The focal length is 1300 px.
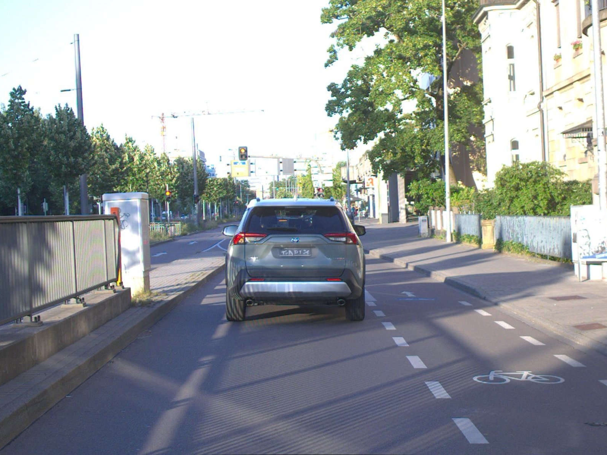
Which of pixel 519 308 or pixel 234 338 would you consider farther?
pixel 519 308

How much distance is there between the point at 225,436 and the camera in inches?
352

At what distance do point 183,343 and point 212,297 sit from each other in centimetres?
862

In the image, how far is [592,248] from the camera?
23.2 meters

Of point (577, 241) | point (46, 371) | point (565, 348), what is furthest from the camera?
point (577, 241)

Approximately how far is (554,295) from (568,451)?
13.8 meters

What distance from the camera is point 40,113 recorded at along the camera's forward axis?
46.3 metres

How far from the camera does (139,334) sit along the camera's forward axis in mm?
14892

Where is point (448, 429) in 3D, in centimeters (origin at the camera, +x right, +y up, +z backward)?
(103, -142, -921)

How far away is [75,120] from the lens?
55.4 metres

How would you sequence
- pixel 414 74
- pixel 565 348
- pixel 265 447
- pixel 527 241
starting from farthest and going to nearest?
pixel 414 74 > pixel 527 241 > pixel 565 348 > pixel 265 447

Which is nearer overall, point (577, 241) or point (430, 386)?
point (430, 386)

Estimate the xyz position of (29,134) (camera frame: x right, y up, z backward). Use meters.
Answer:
(-9.60, 3.23, -45.44)

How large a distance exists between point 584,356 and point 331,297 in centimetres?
356

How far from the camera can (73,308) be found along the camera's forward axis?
13.9 metres

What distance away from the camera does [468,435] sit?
29.7ft

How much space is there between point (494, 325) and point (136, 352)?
18.1ft

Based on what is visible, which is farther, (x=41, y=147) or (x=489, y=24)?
(x=489, y=24)

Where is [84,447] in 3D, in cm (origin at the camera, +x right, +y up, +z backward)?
(-143, -142, -845)

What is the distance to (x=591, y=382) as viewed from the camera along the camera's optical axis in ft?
38.9

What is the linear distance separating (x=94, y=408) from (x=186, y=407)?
0.74 metres

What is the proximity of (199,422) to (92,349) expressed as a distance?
3.89 metres

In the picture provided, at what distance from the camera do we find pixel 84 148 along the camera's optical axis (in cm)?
5493
